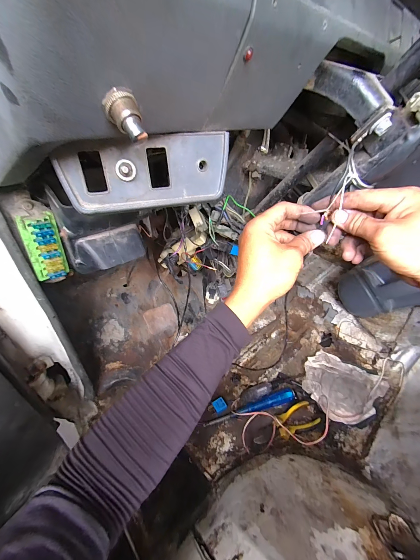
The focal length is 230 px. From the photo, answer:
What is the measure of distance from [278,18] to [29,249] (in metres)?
0.324

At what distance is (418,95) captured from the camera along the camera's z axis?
195 millimetres

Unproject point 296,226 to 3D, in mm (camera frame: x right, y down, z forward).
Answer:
(112, -69, 304)

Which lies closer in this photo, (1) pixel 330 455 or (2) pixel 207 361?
(2) pixel 207 361

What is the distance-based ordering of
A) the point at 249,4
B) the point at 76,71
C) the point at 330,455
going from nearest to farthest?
the point at 76,71, the point at 249,4, the point at 330,455

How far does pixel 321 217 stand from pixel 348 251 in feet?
0.168

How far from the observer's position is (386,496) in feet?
1.012

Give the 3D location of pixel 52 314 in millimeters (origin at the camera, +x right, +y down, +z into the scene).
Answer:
(-231, 50, 343)

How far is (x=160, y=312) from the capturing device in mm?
451

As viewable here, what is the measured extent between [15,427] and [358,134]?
0.530 metres

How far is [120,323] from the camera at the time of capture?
56.3 centimetres

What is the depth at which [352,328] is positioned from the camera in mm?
627

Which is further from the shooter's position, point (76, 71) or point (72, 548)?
point (72, 548)

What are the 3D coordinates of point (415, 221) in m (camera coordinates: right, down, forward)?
(0.194, -0.055, 0.221)

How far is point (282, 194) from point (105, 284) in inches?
19.73

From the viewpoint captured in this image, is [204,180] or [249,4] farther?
[204,180]

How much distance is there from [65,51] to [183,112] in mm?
80

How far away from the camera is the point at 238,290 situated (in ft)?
0.843

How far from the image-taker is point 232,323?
24.9cm

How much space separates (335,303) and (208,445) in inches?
19.56

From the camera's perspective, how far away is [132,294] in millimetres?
612

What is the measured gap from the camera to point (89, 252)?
0.298 meters

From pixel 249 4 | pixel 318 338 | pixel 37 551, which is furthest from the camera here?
pixel 318 338
